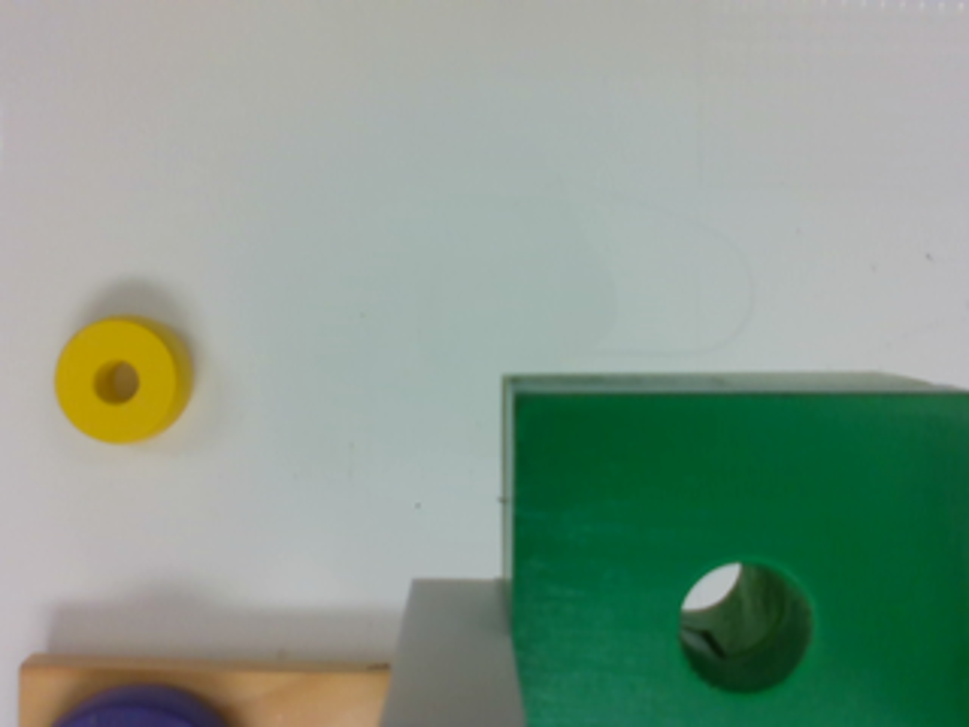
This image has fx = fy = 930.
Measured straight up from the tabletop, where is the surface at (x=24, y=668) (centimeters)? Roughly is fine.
About 2 cm

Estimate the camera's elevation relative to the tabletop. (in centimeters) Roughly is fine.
About 36 cm

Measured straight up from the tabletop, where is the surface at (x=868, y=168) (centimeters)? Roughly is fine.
About 0 cm

